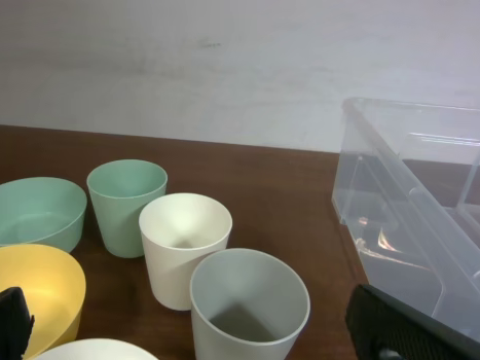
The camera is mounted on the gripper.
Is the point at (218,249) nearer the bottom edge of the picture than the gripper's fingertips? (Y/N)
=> N
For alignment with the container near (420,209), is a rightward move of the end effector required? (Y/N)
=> Y
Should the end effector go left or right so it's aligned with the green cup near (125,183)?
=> Left
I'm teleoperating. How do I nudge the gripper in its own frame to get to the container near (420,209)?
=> Right by 14.5 centimeters, down by 3.3 centimeters and forward by 11.1 centimeters
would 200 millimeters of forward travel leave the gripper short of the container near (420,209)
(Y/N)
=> N
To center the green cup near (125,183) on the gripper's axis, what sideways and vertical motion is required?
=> Left by 7.4 centimeters and down by 8.9 centimeters
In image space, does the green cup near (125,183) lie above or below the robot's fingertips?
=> Above
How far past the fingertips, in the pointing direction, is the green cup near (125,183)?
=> 26.4 centimeters
